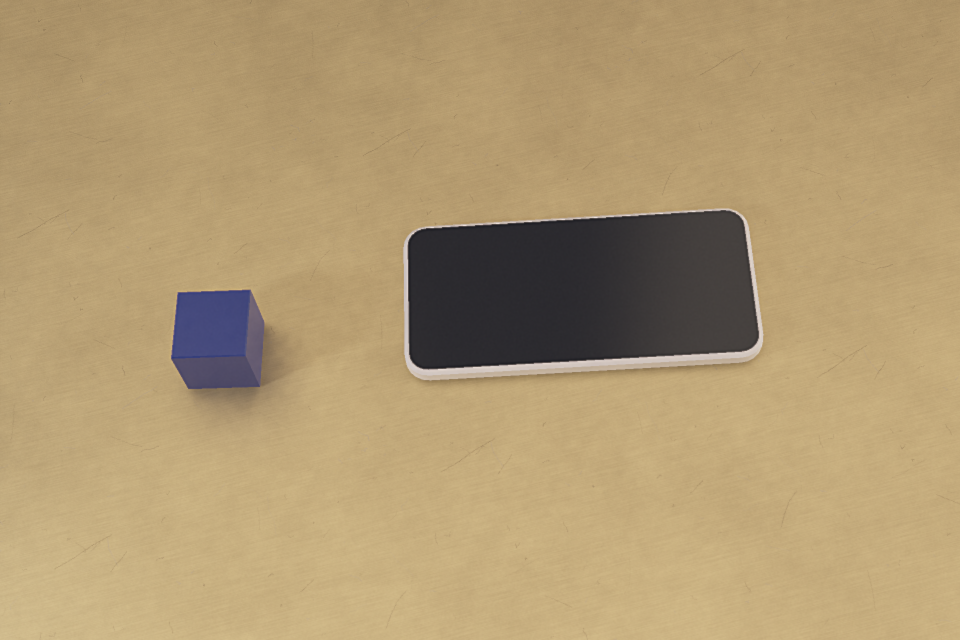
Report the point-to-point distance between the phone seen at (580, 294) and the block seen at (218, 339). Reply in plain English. The actual distance between the phone seen at (580, 294) and the block seen at (218, 339) is close to 158 mm.
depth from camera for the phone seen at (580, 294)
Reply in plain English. The distance between the lens and the phone seen at (580, 294) is 649 mm.
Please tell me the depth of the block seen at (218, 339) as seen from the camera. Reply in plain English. From the viewpoint of this photo, the block seen at (218, 339) is 624 mm away.
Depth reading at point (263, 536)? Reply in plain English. The distance between the camera and point (263, 536) comes out to 616 mm.
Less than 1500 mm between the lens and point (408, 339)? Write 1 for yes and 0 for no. 1
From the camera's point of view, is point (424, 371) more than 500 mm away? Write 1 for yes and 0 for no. 1
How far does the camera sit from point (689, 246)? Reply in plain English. The image puts point (689, 246) at a depth of 657 mm.
